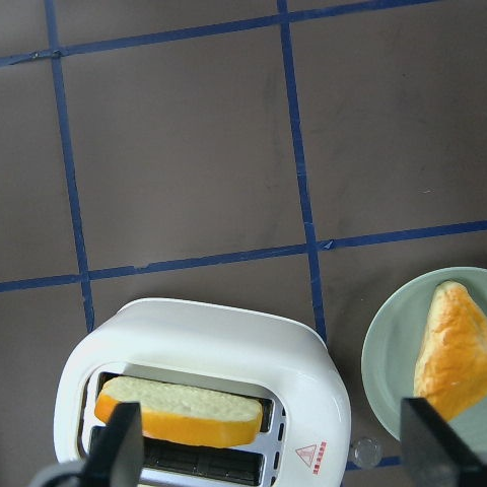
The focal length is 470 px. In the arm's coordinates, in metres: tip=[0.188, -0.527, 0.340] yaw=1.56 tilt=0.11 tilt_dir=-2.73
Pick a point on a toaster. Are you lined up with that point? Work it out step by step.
Toaster: at (266, 357)
Spot straight below the gripper: (261, 301)
Gap right in the image ≈ 0.002 m
Gap up in the image ≈ -0.025 m
Image right, in the arm's axes = (cos(yaw), sin(yaw)) = (cos(1.56), sin(1.56)) = (0.011, 1.000)
Image up, in the arm's axes = (-sin(yaw), cos(yaw)) = (-1.000, 0.011)
Move = gap right * image right + gap up * image up = 0.002 * (0.011, 1.000) + (-0.025) * (-1.000, 0.011) = (0.025, 0.002) m
Goal = tip + move = (0.188, -0.527) + (0.025, 0.002) = (0.213, -0.525) m
Distance to move = sqrt(0.025^2 + 0.002^2) = 0.025 m
Lined up (within 0.02 m)? 0.025 >= 0.02, so no
